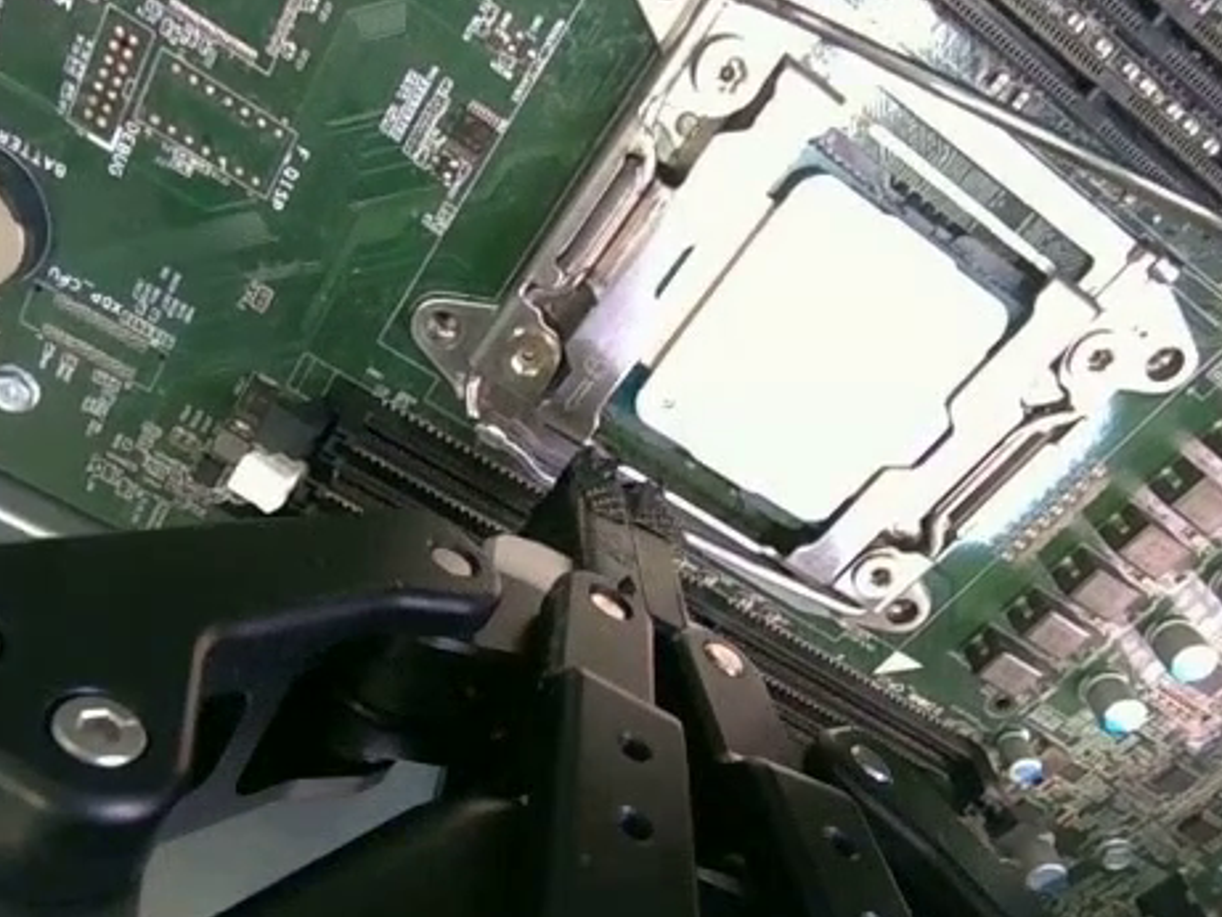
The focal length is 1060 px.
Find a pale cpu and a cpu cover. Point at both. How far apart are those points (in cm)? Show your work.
Pale cpu: pixel (836, 329), depth ≈ 14.8 cm
Cpu cover: pixel (1064, 396), depth ≈ 15.9 cm
Difference in the image plane ≈ 3.9 cm
Depth difference = 15.9 - 14.8 = 1.1 cm
Distance = √(difference in the image plane² + depth difference²) = √(3.9² + 1.1²) = 4.1 cm
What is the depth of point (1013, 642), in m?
0.19
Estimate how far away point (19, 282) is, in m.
0.15
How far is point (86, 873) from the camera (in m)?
0.07
